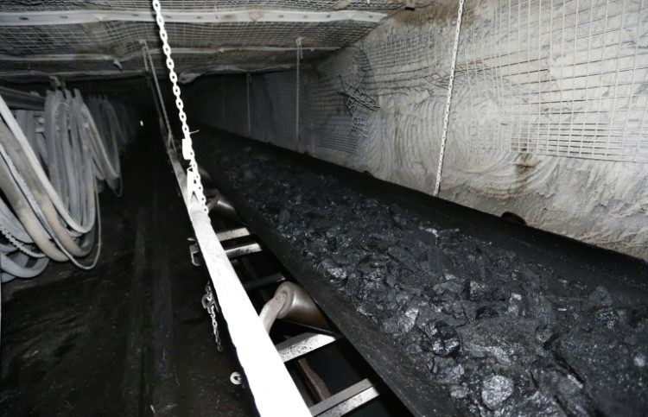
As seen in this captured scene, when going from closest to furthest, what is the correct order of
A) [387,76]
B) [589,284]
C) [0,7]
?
1. [589,284]
2. [0,7]
3. [387,76]

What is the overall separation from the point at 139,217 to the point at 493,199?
4.64 metres

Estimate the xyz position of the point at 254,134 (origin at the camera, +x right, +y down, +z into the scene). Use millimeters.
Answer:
(-1817, -1941, 7477)

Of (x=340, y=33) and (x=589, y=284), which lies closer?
(x=589, y=284)

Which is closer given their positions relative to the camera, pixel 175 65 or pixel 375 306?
pixel 375 306

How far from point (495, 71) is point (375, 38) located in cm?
147

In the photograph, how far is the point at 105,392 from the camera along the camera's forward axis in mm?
1741

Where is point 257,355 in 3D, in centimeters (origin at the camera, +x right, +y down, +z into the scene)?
(-18, 40, 77)

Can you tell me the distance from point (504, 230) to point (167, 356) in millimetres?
2350

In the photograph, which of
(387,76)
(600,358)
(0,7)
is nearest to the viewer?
(600,358)

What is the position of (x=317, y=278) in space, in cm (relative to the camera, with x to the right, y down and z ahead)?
(-4, 39, 159)

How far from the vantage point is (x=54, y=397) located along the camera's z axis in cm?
172

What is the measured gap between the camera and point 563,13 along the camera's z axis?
1.53 metres

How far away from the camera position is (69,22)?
201 cm

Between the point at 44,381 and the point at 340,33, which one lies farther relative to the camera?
the point at 340,33

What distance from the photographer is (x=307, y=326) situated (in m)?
1.45

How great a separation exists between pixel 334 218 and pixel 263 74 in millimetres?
4973

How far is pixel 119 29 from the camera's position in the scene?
2314mm

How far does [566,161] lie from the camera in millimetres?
1674

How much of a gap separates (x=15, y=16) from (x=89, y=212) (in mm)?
2136

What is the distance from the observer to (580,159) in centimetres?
160

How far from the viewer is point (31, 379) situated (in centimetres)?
183

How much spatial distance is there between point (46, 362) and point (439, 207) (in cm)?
294
